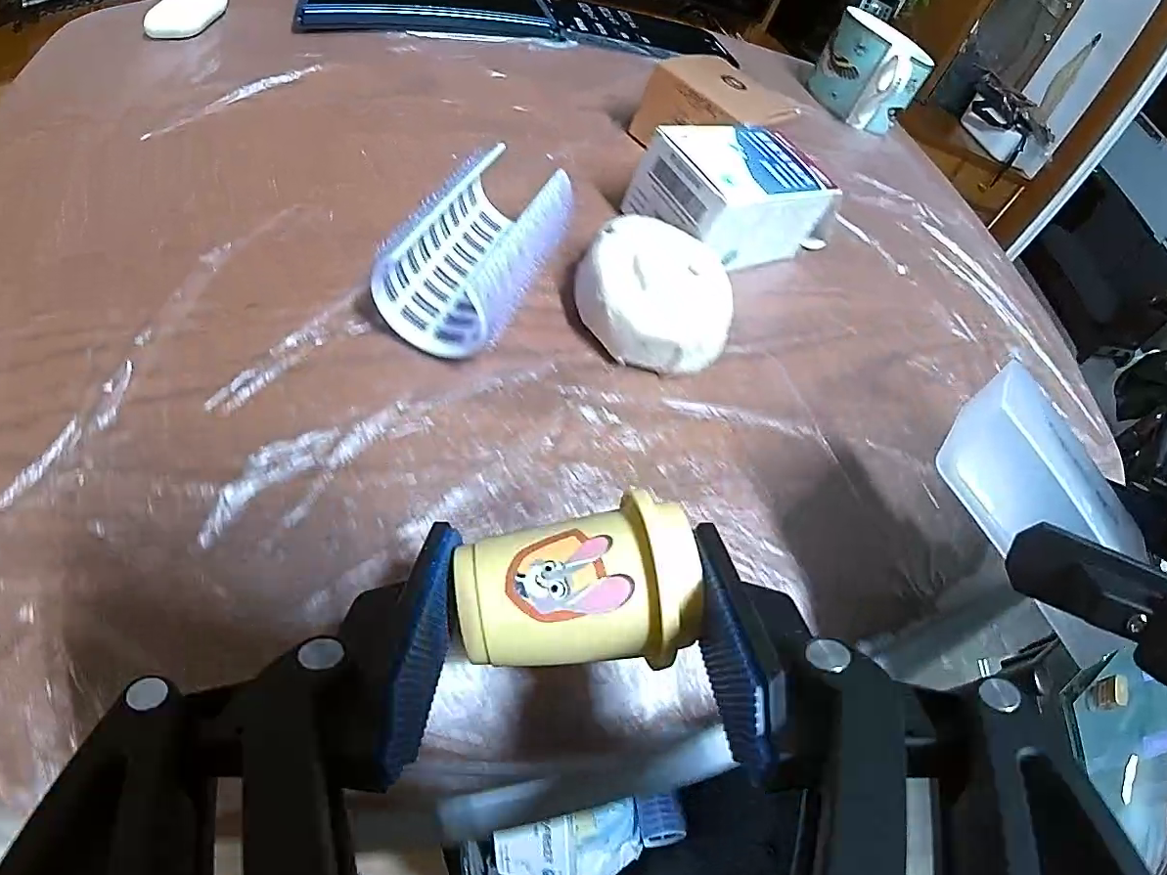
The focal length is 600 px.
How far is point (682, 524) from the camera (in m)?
0.104
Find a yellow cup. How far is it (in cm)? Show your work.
Position in the image: (611, 584)
Edge pixels: (453, 579), (701, 579)
Size in the image = 701 - 453 = 248 px
Physical size: about 4.3 cm
Depth = focal length * physical size / size in the image = 600 * 4.3 / 248 = 10.4 cm
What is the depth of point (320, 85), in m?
0.245
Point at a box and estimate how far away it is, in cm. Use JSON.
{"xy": [747, 192], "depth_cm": 20.1}
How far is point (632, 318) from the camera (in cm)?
18.2
